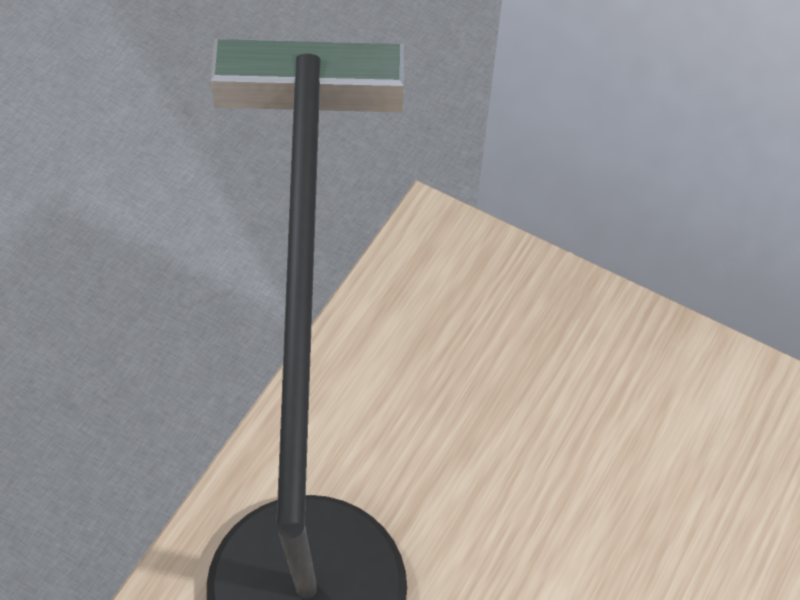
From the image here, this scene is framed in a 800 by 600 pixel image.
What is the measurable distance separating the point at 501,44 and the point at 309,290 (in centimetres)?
47.7

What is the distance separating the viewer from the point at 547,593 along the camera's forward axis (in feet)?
2.804

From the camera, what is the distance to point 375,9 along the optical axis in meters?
2.387

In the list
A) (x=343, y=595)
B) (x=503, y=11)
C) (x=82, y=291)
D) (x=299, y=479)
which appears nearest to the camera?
(x=299, y=479)

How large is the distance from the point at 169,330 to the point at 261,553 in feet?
4.027

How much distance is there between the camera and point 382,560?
843 millimetres

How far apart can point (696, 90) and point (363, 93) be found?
38.8 centimetres

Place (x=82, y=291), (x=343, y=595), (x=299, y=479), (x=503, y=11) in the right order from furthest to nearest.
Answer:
(x=82, y=291) > (x=503, y=11) > (x=343, y=595) > (x=299, y=479)

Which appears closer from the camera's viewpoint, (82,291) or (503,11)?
(503,11)

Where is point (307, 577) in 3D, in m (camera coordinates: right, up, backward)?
(-0.047, -0.140, -0.752)

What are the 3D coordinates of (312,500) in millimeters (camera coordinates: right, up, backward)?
(-51, -116, -862)

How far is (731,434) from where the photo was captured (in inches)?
36.04

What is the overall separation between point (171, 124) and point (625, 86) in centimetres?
130.0

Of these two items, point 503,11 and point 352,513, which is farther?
point 503,11

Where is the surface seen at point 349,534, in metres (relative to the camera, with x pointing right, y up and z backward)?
(-0.029, -0.134, -0.851)

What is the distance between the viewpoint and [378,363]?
0.935 meters

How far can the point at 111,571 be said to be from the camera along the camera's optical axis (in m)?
1.848

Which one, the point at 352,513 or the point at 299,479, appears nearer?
the point at 299,479

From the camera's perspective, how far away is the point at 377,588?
32.83 inches

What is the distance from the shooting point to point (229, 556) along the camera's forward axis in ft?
2.762

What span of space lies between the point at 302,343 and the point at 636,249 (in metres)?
0.585

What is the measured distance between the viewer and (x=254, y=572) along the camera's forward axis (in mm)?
837

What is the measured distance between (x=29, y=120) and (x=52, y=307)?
13.49 inches
